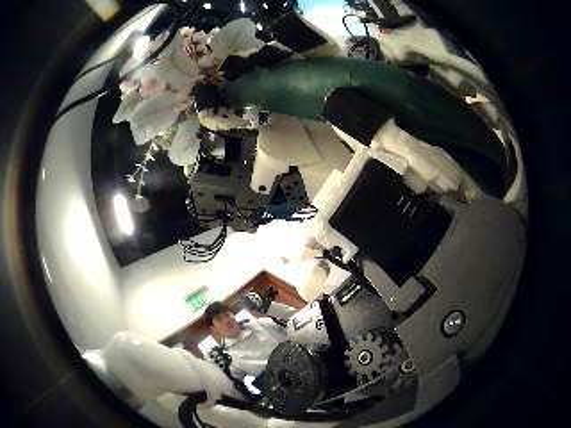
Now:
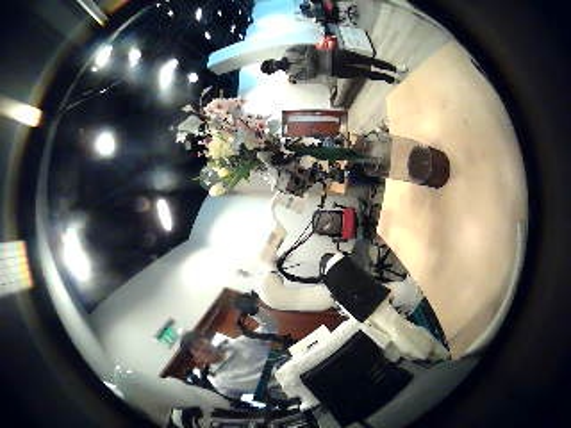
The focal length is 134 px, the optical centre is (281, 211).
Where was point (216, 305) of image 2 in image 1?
[250, 284]
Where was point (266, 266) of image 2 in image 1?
[314, 258]
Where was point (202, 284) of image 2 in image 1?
[243, 261]
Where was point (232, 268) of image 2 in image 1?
[275, 253]
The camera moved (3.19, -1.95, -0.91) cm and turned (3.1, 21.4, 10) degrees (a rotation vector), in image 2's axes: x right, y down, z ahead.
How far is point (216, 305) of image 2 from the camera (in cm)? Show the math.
Match in image 1: (250, 284)
Lens distortion: too large to triangulate
Estimated depth ≈ 131.7 cm
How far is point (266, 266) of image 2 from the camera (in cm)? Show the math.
Match in image 1: (314, 258)
Lens distortion: small
With the camera's turn undone = (314, 258) rotated by (-3.1, -21.4, -10) degrees = (272, 263)
Shift in x = 272 − 266 = 6 px, too small to triangulate
Estimated depth ≈ 51.9 cm
